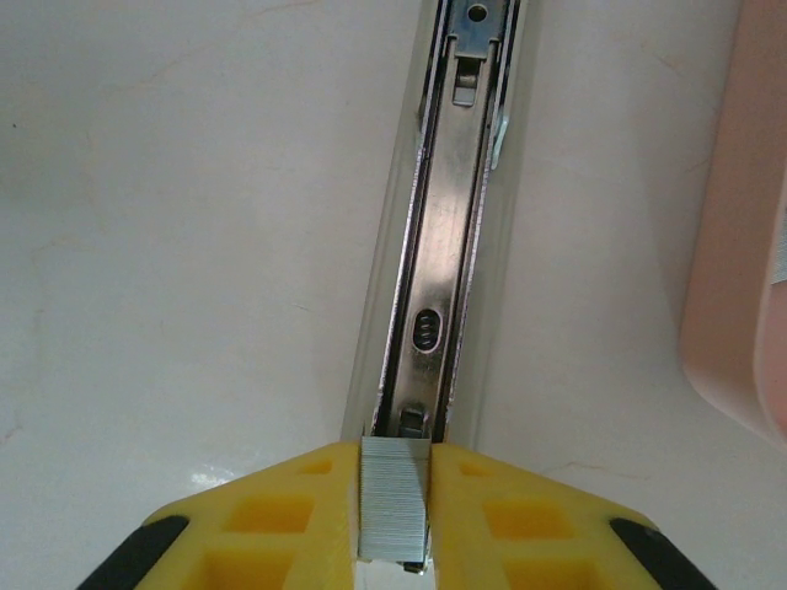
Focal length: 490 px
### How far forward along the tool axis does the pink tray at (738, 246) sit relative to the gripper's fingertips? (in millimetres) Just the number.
20

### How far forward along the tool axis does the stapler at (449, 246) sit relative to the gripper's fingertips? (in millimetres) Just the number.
28

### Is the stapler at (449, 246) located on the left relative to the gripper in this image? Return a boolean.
false

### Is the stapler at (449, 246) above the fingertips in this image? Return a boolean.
true

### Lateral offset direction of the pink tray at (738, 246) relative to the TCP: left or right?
right

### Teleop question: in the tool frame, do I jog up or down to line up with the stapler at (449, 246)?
up

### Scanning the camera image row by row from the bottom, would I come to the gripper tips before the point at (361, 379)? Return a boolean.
true

